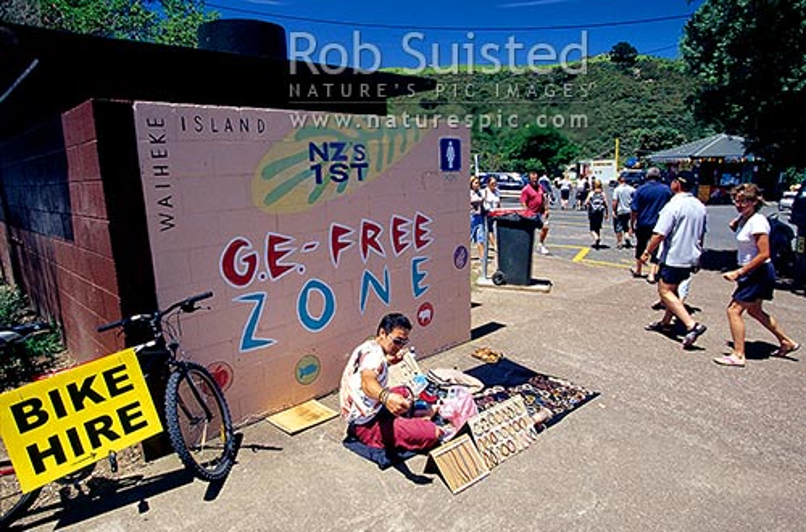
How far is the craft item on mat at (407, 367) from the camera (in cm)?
389.3
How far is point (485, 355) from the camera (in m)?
5.289
